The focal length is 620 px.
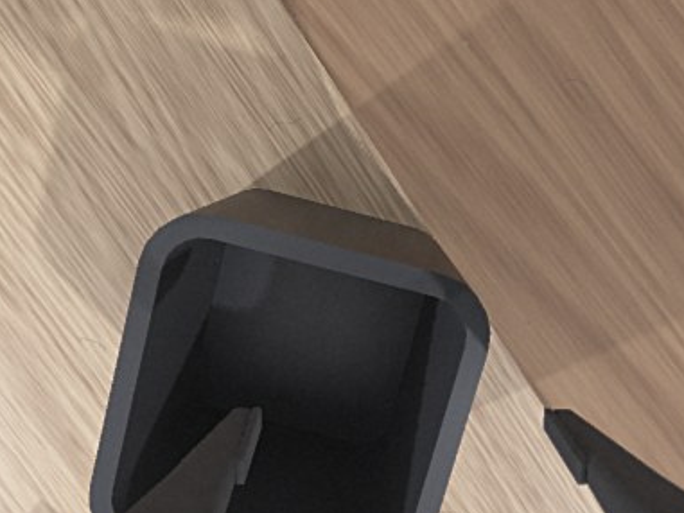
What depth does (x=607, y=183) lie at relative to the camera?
0.760 feet

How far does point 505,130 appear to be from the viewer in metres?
0.229

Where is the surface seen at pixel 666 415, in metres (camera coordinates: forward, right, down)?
(0.248, 0.130, 0.063)

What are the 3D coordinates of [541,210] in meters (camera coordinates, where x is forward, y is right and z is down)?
(0.234, 0.076, -0.018)

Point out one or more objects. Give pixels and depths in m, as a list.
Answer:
- bin (311, 370): 0.245 m

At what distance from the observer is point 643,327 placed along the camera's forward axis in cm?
24.1

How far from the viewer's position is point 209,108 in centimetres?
23.0

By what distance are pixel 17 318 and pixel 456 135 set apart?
0.609ft

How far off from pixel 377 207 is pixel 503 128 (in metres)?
0.056

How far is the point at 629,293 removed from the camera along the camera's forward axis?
0.239 m

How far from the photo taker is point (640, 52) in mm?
222

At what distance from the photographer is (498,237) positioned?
0.237 metres

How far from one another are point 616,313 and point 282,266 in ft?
0.430

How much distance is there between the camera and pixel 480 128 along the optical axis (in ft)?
0.753
